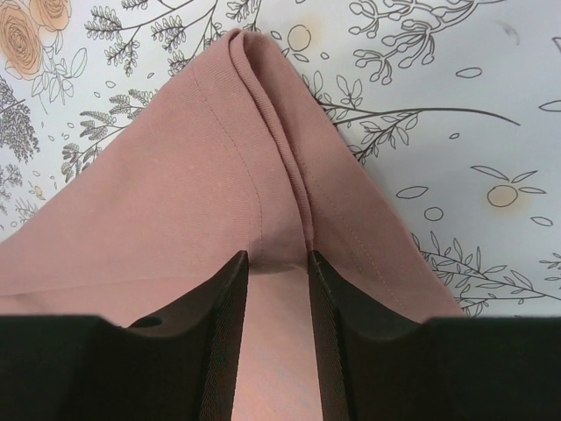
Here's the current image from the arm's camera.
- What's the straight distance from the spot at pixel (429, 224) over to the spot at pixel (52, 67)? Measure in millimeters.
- 213mm
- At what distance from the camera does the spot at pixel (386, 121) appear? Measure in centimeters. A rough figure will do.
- 12cm
